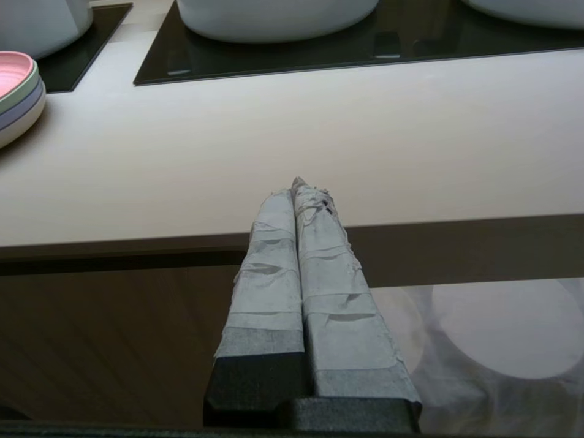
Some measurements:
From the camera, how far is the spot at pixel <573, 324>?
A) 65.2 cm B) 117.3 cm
A

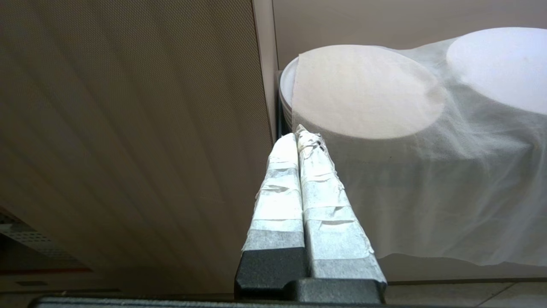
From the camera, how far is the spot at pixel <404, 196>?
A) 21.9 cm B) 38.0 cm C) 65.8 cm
B

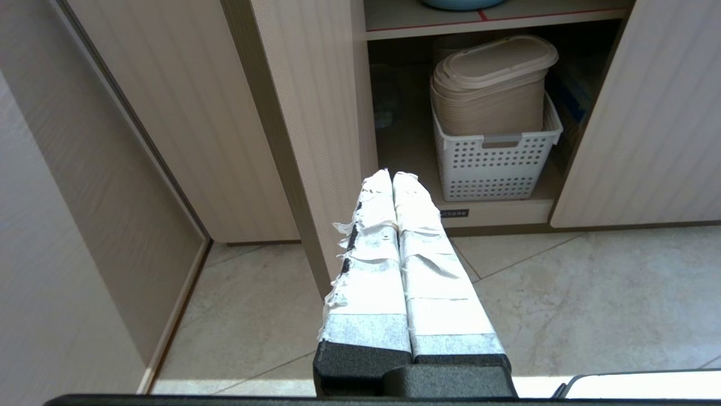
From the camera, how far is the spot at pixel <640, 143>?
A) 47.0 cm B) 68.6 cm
B

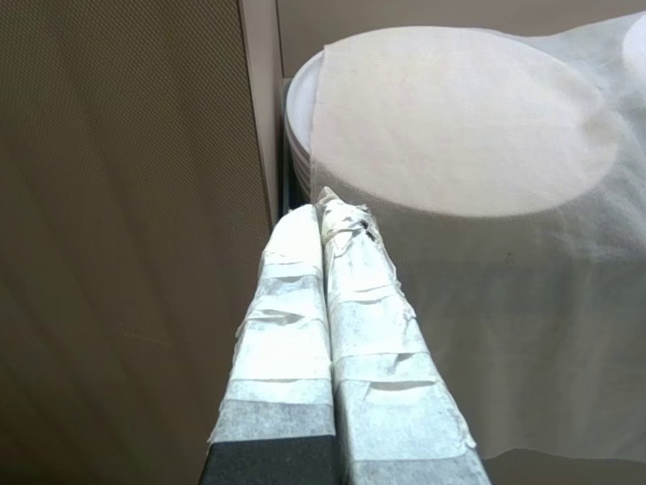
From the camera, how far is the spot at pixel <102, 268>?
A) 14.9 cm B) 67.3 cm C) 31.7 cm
C

